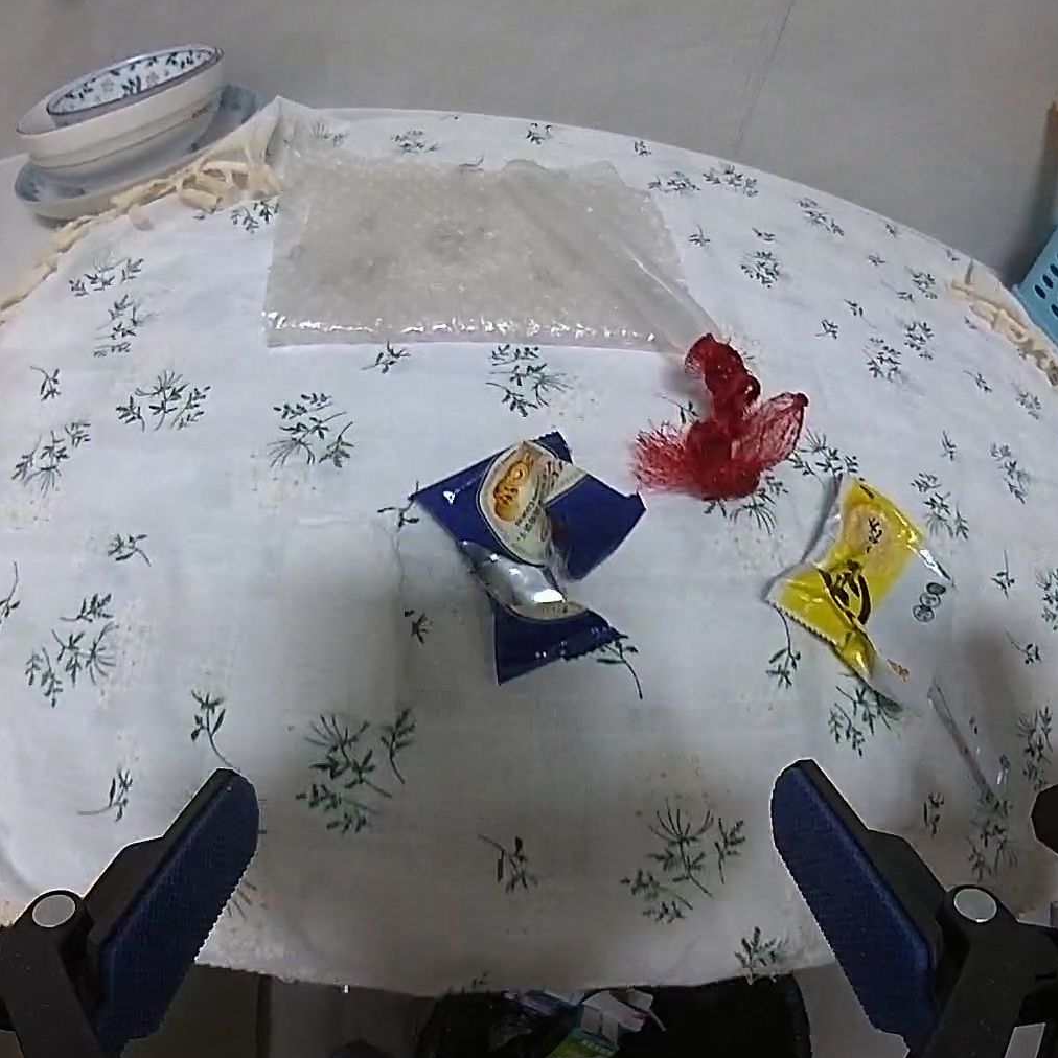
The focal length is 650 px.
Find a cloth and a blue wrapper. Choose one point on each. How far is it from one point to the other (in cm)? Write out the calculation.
Cloth: pixel (171, 562), depth ≈ 22.2 cm
Blue wrapper: pixel (526, 515), depth ≈ 23.9 cm
Offset across the image ≈ 13.6 cm
Depth offset = 23.9 - 22.2 = 1.7 cm
Total distance = sqrt(offset across the image^2 + depth offset^2) = sqrt(13.6^2 + 1.7^2) = 13.7 cm
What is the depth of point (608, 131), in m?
0.41
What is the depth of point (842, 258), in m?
0.38
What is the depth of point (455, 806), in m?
0.20
